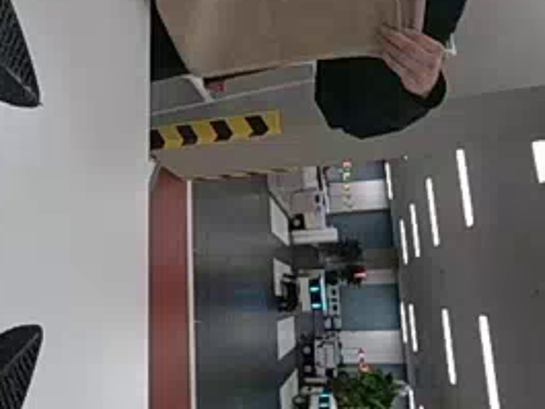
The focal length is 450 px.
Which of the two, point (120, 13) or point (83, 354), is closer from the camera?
point (83, 354)

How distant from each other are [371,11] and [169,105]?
1785mm

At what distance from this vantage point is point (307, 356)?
934.8 centimetres

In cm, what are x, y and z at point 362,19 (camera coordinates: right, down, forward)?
(13.8, -29.0, 72.4)

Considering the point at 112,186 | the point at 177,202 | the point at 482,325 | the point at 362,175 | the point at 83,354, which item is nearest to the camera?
the point at 83,354

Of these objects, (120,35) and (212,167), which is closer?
(120,35)

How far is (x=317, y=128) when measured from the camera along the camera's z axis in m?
2.341

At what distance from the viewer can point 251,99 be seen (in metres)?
2.275

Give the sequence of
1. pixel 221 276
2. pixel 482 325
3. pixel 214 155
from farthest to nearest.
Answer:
pixel 482 325 → pixel 221 276 → pixel 214 155

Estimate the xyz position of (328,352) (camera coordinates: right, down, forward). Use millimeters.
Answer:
(1128, 3091, 9451)

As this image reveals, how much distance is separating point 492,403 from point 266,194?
155.63 inches

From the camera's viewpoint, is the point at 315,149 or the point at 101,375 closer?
the point at 101,375

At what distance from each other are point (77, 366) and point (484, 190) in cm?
590.5

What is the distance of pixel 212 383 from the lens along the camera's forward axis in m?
3.415

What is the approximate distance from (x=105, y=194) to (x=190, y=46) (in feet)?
1.193

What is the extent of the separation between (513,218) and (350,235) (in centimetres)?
718.2

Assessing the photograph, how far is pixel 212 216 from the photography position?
3.843 meters

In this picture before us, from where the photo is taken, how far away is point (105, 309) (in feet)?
1.581

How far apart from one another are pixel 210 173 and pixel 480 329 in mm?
4833

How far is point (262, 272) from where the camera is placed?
5849 mm

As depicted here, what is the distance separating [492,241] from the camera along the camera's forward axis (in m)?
5.456

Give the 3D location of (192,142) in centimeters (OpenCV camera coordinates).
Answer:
(-43.8, -33.4, 238.7)

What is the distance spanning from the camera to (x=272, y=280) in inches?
261.69
